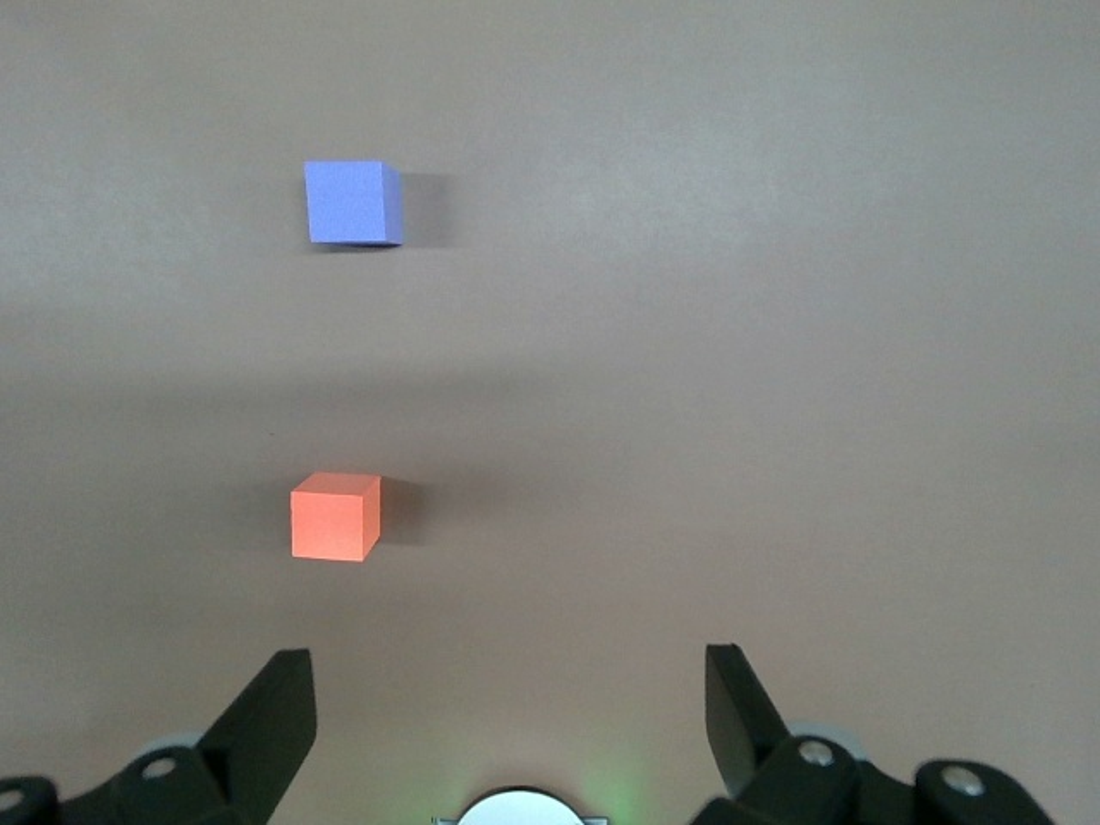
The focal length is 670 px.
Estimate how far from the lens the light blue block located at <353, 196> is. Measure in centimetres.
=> roughly 51.0 cm
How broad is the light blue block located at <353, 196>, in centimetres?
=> roughly 7.2 cm
